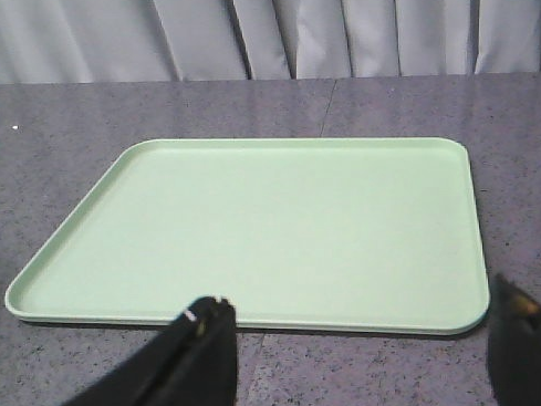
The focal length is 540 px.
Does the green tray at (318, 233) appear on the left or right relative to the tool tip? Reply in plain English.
Measured against the claw, the green tray at (318, 233) lies left.
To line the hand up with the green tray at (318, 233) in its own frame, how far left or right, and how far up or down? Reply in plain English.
To line the gripper up with the green tray at (318, 233) in its own frame, it should move 0.031 m left and 0.140 m down.
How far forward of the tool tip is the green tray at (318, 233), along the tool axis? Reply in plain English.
Ignoring sideways offset, the green tray at (318, 233) is ahead of the fingertips along the tool axis by 0.336 m.
